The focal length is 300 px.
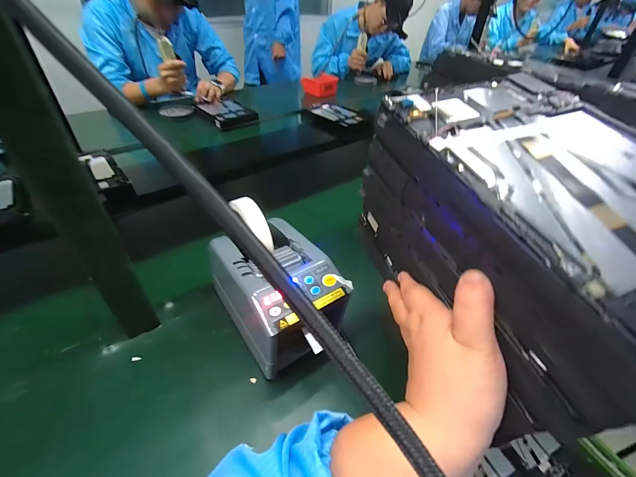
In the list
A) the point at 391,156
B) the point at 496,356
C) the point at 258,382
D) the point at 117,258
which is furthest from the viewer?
the point at 258,382

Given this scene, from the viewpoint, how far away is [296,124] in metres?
1.92

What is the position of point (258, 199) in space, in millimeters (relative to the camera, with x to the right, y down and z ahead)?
(-298, -198, 1518)

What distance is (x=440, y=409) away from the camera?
0.559 feet

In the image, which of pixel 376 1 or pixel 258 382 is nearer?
pixel 258 382

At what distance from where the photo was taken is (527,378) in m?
0.17

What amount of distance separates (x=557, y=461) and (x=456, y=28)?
2692 mm

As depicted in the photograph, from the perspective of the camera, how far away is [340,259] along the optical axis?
0.62 meters

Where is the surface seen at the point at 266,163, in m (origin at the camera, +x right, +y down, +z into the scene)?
(-0.264, -0.382, 1.543)

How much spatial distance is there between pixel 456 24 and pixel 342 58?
1.33 meters

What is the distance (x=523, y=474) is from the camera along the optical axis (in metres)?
0.80

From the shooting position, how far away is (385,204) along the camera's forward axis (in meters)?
0.27

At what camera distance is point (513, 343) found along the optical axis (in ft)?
0.57

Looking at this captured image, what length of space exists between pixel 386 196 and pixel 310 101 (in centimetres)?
128.3

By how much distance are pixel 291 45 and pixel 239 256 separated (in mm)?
1919

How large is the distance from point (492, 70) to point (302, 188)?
128.1cm

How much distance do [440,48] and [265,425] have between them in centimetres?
272.4

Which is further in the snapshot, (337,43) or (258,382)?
(337,43)

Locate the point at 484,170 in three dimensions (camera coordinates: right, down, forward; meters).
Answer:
(0.102, -0.042, 0.186)

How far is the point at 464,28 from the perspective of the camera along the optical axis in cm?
228.6

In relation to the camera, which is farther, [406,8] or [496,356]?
[406,8]

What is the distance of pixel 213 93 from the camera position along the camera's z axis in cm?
114.7

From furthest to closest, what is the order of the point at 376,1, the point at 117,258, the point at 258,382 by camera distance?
1. the point at 376,1
2. the point at 258,382
3. the point at 117,258
